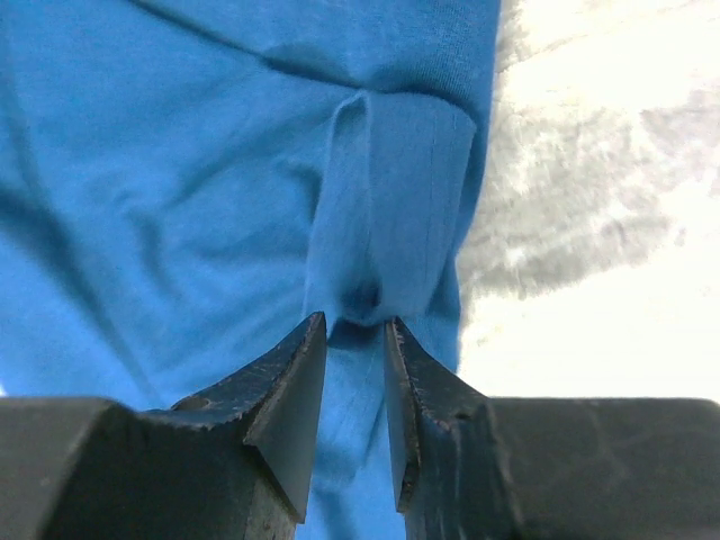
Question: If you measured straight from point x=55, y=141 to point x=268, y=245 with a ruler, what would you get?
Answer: About 88 millimeters apart.

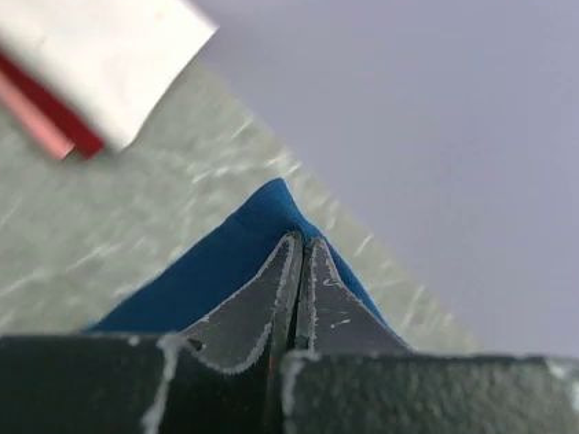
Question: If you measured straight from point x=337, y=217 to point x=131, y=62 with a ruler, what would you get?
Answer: About 400 millimeters apart.

